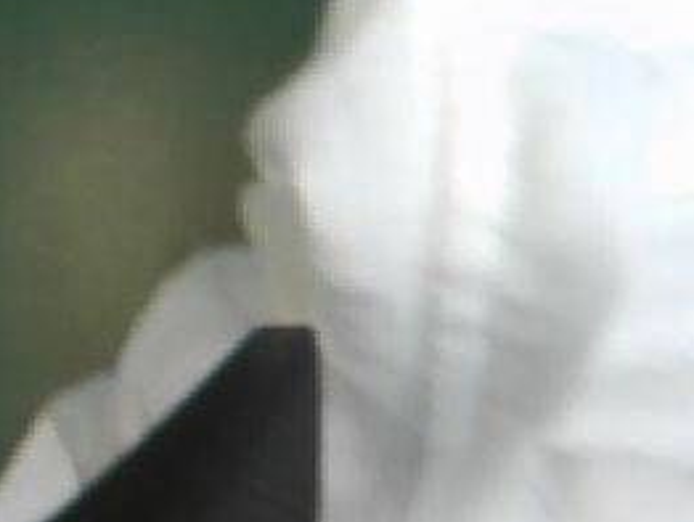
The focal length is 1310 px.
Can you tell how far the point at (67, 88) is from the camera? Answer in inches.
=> Its depth is about 9.2 in.
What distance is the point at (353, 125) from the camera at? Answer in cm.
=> 21.2 cm from the camera.
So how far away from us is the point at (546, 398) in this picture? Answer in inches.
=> Roughly 8.6 in.
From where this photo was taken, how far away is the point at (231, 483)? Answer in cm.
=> That's 9.5 cm.
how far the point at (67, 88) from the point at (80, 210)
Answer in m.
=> That's roughly 0.021 m.
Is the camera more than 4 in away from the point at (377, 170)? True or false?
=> True.
